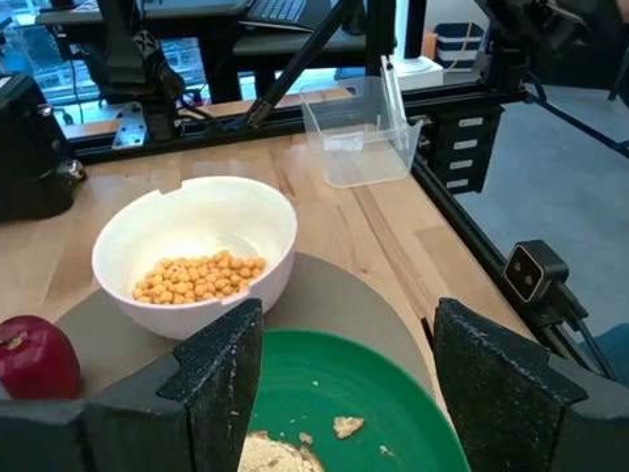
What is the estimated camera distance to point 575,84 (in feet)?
9.438

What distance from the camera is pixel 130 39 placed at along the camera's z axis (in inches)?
22.70

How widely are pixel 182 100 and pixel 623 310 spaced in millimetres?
1566

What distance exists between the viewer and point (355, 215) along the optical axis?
54.2cm

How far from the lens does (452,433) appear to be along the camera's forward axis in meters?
0.283

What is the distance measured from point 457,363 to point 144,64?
634 mm

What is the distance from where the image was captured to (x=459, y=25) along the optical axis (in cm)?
329.6

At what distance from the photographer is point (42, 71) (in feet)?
8.200

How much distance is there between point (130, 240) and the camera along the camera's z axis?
0.408 metres

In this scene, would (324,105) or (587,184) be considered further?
(587,184)

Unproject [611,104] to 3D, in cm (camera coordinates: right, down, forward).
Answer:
(187.0, -83.0, 270.3)

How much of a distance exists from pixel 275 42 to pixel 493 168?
1.618m

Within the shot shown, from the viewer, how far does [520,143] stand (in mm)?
2389

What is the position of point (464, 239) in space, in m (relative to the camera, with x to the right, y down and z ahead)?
(0.176, 0.004, 0.503)

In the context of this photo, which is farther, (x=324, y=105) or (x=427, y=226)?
(x=324, y=105)

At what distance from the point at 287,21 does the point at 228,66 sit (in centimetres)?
16.5

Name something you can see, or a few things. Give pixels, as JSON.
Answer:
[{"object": "bagel", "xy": [273, 454]}]

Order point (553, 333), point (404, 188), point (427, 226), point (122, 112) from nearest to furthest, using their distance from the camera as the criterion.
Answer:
1. point (553, 333)
2. point (427, 226)
3. point (404, 188)
4. point (122, 112)
